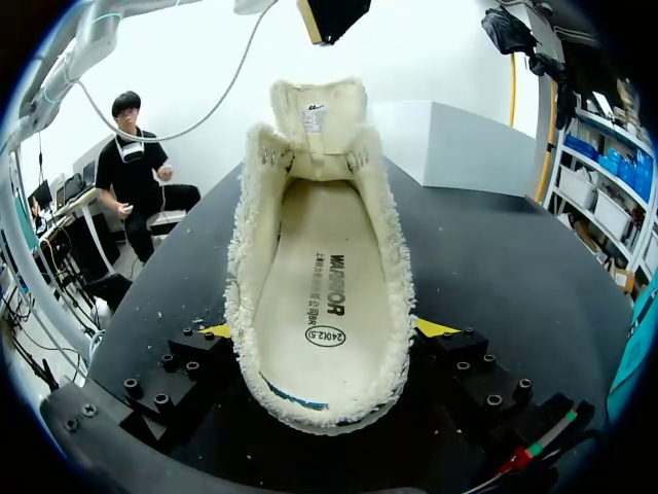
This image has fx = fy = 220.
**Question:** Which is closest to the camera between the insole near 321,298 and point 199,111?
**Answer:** insole near 321,298

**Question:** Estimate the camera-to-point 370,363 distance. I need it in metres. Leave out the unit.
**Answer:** 0.076

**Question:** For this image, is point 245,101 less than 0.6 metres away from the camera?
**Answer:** nope

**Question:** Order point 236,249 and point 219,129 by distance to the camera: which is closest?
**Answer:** point 236,249

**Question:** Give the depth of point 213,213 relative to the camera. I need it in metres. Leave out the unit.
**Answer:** 0.251

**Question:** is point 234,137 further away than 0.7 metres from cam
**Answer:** yep

